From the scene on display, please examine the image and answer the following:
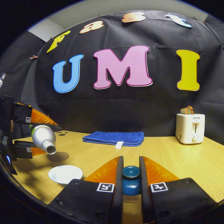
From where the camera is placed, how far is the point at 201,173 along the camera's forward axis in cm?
13.1

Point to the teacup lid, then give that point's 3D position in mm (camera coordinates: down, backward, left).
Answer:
[130,179], at (83, -84, -16)

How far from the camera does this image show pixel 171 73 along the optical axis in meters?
0.462

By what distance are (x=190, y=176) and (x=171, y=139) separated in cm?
36.9

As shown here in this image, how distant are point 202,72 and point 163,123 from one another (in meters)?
0.467

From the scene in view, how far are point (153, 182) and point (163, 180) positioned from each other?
0.011 meters

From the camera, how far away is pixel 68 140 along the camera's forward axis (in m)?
0.594

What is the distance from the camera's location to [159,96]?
0.524m

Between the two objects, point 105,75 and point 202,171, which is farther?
point 105,75

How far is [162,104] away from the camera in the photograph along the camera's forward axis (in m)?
0.530

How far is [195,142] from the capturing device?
31.8 centimetres

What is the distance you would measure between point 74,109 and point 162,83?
25.96 inches

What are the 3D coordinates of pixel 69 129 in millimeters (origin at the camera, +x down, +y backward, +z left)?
(174, -820, 387)

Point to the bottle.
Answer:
[43, 141]

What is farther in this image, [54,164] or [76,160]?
[76,160]

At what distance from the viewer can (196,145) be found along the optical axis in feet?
1.036

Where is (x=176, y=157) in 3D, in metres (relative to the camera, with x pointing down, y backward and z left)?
(0.189, -0.270, -0.226)

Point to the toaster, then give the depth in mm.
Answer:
(189, 127), 332 mm

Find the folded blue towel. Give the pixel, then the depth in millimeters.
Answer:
(113, 138), 573 millimeters

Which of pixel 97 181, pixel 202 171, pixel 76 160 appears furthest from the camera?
pixel 76 160

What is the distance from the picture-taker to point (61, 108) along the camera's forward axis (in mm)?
783
